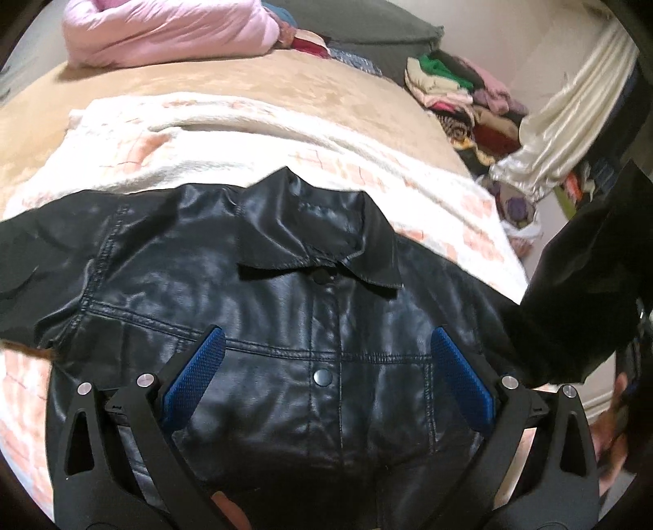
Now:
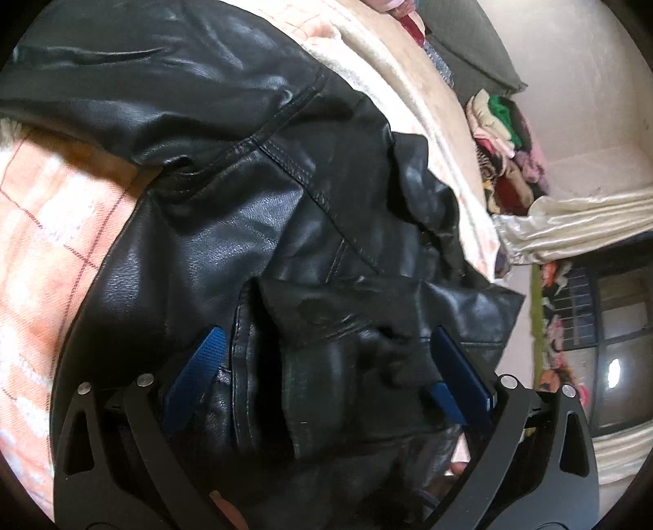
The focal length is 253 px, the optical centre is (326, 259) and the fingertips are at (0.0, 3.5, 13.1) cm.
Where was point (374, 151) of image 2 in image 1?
[209, 233]
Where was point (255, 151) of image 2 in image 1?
[86, 314]
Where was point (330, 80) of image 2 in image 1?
[135, 205]
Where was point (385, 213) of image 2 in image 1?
[239, 285]
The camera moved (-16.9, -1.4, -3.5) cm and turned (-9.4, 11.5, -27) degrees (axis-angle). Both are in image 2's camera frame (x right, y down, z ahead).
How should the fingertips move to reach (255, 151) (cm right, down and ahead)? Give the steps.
In image 1: (86, 314)
Lens distortion: too large to triangulate
Estimated depth ≈ 12.0 cm
Right of the camera ≈ -3.7 cm
Down from the camera ≈ -5.7 cm
From the fingertips = (right, down, depth) - fingertips = (-3.7, -5.7, 12.0) - (0.0, 3.5, 13.1) = (-3.7, -9.2, -1.1) cm
Is that point where the fingertips would close? no
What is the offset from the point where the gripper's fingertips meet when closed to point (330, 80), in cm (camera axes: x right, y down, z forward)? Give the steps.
In image 1: (135, 205)
Lens distortion: too large to triangulate
Estimated depth ≈ 16.3 cm
Right of the camera ≈ 0.4 cm
Down from the camera ≈ -14.3 cm
From the fingertips = (right, down, depth) - fingertips = (0.4, -14.3, 16.3) - (0.0, 3.5, 13.1) = (0.4, -17.8, 3.2) cm
Is that point where the fingertips would close? no
